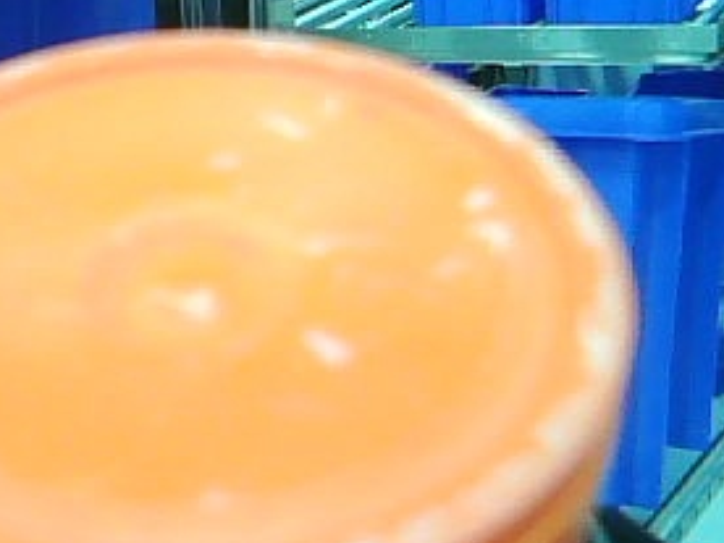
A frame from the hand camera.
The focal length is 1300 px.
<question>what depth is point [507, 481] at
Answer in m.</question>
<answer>0.069 meters.</answer>
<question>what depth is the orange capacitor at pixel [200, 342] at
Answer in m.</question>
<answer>0.073 meters.</answer>
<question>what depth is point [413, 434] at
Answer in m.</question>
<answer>0.071 meters.</answer>
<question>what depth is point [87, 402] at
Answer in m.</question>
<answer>0.070 meters.</answer>
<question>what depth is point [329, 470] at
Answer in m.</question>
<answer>0.069 meters.</answer>
